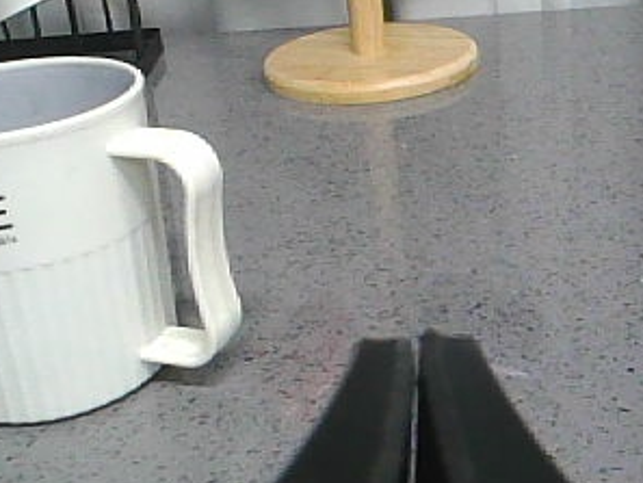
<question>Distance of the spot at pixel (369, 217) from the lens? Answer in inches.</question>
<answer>Roughly 18.2 inches</answer>
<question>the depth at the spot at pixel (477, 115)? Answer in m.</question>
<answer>Roughly 0.563 meters</answer>
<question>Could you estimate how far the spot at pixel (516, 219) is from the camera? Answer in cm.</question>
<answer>Roughly 44.5 centimeters</answer>
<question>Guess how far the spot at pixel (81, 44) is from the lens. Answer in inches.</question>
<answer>Roughly 29.3 inches</answer>
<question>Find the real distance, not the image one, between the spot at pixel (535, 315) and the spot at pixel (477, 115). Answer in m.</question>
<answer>Roughly 0.211 meters</answer>
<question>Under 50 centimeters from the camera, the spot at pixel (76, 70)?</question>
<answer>Yes</answer>
